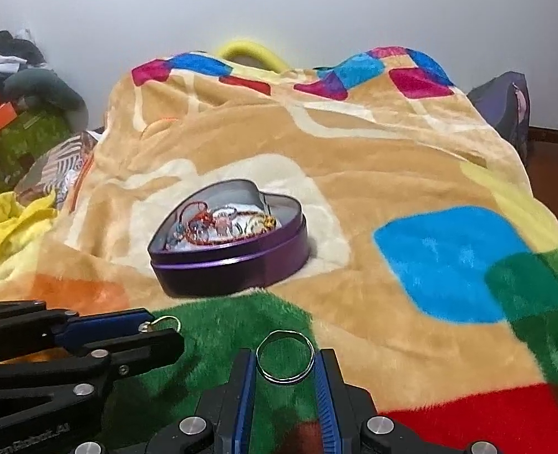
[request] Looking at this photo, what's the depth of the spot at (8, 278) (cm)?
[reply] 23 centimetres.
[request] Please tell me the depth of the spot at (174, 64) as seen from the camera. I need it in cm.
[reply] 66 centimetres.
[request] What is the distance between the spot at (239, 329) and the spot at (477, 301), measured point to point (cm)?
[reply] 13 centimetres.
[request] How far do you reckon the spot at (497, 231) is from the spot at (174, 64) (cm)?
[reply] 69 centimetres.
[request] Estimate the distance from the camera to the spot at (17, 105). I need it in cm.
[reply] 122 centimetres.
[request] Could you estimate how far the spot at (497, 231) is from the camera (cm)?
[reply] 20 centimetres.
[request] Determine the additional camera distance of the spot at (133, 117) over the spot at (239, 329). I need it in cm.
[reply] 44 centimetres.
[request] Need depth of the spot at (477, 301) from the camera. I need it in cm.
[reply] 16 centimetres.
